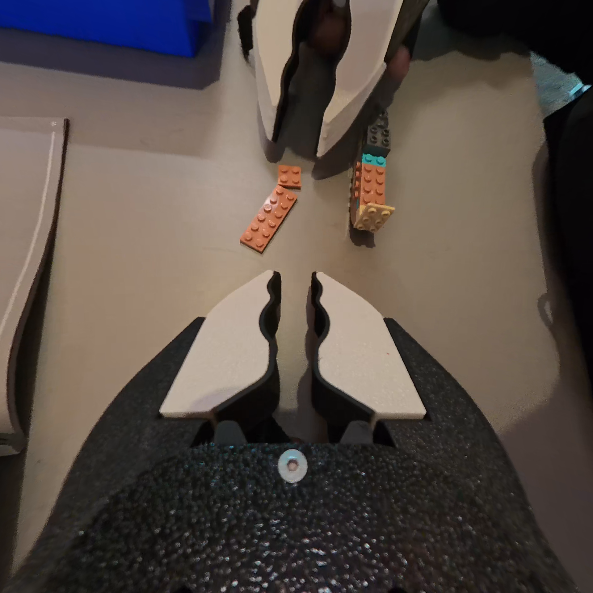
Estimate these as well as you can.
Could you work out the distance between the grey table seen at (128, 224) and the blue bin seen at (96, 22)? Tell me briefly.
Answer:
Around 149 mm, point to point.
Length of the straight line joining the small orange plate seen at (290, 176) and the brick assembly seen at (372, 189)? Tell me briefly.
Answer:
Somewhere around 56 mm.
is the camera less than 400 mm away from the brick assembly seen at (372, 189)
Return a boolean.
Answer:
True
Please give distance of the spot at (156, 340) from the long orange plate seen at (269, 221). Tell me briefly.
Answer:
Roughly 96 mm.
Depth reading at the grey table seen at (128, 224)? Tell me briefly.
Answer:
Roughly 151 mm from the viewpoint.
